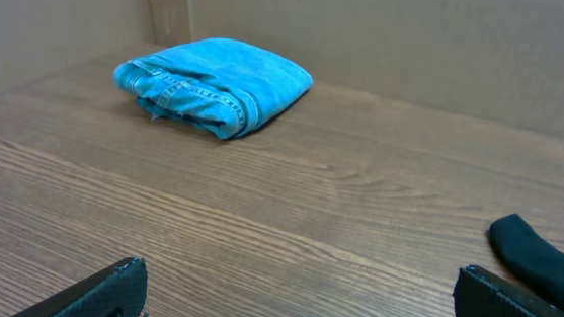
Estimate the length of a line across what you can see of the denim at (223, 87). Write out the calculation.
True size ≈ 21.3 cm
Endpoints: (135, 58), (285, 108)
Size in pixels = √((285 − 135)² + (108 − 58)²) = 158 px
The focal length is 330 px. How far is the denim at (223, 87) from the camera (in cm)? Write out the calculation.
Distance from the camera = focal length × true size ÷ size in pixels = 330 × 21.3 ÷ 158 = 44.5 cm
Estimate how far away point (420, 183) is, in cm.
40.3
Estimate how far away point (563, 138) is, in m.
0.548
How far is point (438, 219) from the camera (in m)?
0.354
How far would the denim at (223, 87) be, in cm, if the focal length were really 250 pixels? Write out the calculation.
Distance from the camera = focal length × true size ÷ size in pixels = 250 × 21.3 ÷ 158 = 33.7 cm
